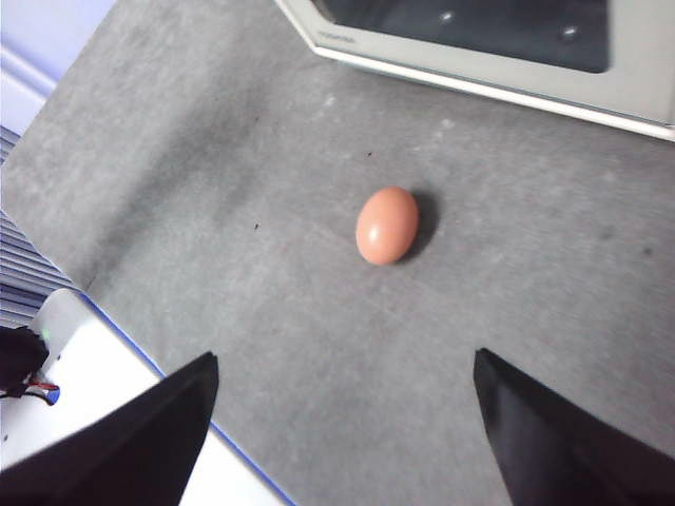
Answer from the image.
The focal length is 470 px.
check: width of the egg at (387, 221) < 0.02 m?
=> Nope.
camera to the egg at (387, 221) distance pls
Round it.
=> It's about 33 cm away.
